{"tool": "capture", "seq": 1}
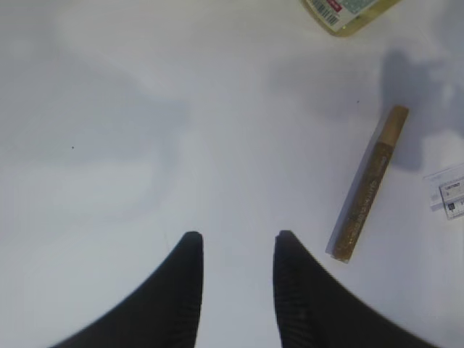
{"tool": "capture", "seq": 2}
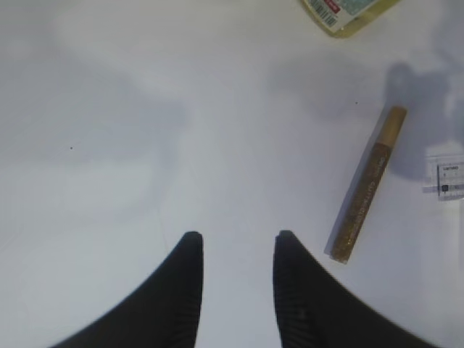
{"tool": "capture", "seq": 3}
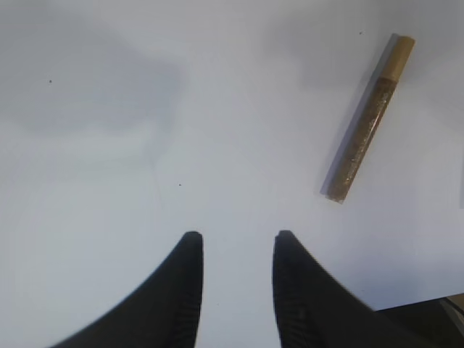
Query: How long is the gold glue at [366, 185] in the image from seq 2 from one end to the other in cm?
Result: ~12.9cm.
